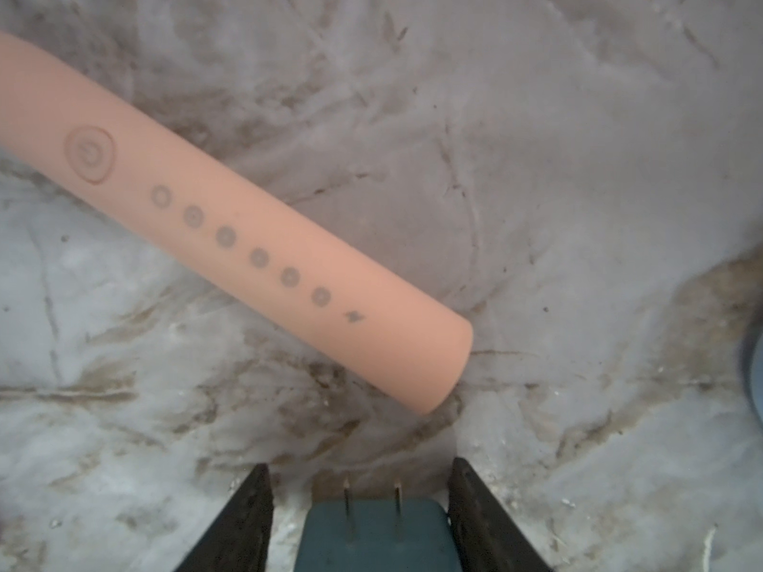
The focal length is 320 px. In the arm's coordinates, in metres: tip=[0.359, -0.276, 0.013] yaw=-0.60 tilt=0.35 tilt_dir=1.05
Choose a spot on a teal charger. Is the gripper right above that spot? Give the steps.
Teal charger: pixel (374, 535)
Where the gripper would land: (355, 479)
Error right in the picture ~ 0.006 m
Error up in the picture ~ -0.005 m
Picture right, in the arm's axes = (cos(yaw), sin(yaw)) = (cos(-0.60), sin(-0.60)) = (0.825, -0.565)
Picture up, in the arm's axes = (-sin(yaw), cos(yaw)) = (0.565, 0.825)
Move = error right * picture right + error up * picture up = 0.006 * (0.825, -0.565) + (-0.005) * (0.565, 0.825) = (0.002, -0.008) m
Goal = tip + move = (0.359, -0.276) + (0.002, -0.008) = (0.361, -0.284) m
Distance to move = sqrt(0.002**2 + (-0.008)**2) = 0.008 m
Lined up (within 0.02 m)? 0.008 < 0.02, so yes
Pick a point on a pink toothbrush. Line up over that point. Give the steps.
Pink toothbrush: pixel (199, 222)
Where the gripper would land: (355, 479)
Error right in the picture ~ -0.031 m
Error up in the picture ~ 0.068 m
Picture right, in the arm's axes = (cos(yaw), sin(yaw)) = (cos(-0.60), sin(-0.60)) = (0.825, -0.565)
Picture up, in the arm's axes = (-sin(yaw), cos(yaw)) = (0.565, 0.825)
Move = error right * picture right + error up * picture up = -0.031 * (0.825, -0.565) + 0.068 * (0.565, 0.825) = (0.013, 0.074) m
Goal = tip + move = (0.359, -0.276) + (0.013, 0.074) = (0.372, -0.202) m
Distance to move = sqrt(0.013**2 + 0.074**2) = 0.075 m
Lined up to begin with (within 0.02 m)? 0.075 >= 0.02, so no
